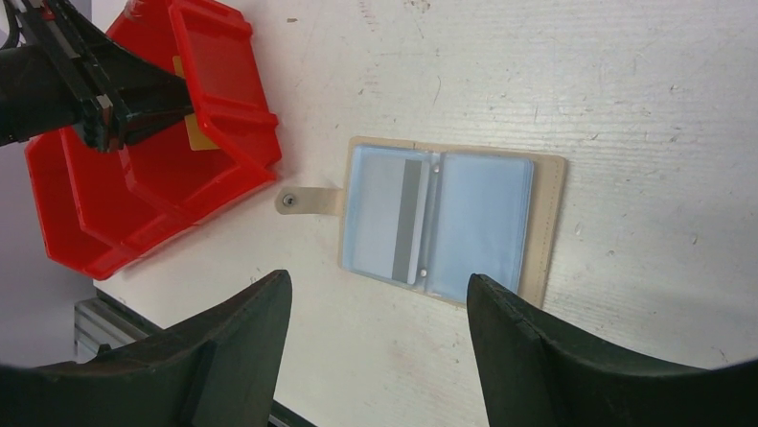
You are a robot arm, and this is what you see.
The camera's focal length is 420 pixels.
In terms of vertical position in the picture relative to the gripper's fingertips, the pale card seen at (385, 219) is further up.
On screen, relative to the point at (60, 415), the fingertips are higher.
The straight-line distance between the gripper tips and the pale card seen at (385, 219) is 15.5 cm.
